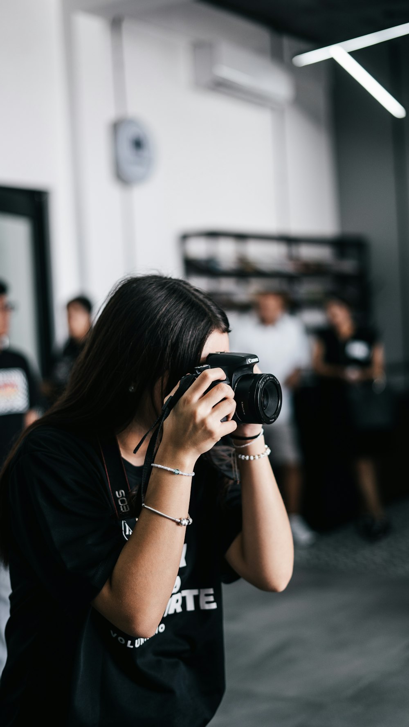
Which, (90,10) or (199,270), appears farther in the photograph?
(199,270)

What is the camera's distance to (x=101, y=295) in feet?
14.6

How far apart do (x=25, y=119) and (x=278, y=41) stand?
285 cm

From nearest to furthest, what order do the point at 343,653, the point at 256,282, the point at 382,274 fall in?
the point at 343,653 → the point at 256,282 → the point at 382,274

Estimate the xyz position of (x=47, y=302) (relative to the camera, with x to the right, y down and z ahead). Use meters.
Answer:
(-0.91, -0.35, 4.20)

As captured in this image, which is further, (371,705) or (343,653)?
(343,653)

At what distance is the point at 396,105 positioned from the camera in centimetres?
482

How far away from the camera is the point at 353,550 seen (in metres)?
3.69

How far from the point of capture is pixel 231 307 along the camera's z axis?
526cm

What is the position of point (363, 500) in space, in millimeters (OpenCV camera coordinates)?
(912, 786, 4148)

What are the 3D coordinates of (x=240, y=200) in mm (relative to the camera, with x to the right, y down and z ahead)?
(289, -1302, 5781)

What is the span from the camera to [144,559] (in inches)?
32.4

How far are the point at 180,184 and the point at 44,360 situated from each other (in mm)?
1759

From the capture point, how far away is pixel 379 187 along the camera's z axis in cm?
681

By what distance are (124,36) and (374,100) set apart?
299 centimetres

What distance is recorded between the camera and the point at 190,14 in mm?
4938

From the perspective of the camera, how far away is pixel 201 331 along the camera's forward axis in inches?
37.7

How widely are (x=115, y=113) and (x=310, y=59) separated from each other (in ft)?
5.16

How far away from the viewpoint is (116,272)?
4.58m

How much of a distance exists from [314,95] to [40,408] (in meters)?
4.85

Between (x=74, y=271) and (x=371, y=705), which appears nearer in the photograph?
(x=371, y=705)

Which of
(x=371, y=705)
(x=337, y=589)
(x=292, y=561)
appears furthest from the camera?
(x=337, y=589)

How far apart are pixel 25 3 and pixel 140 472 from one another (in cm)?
379
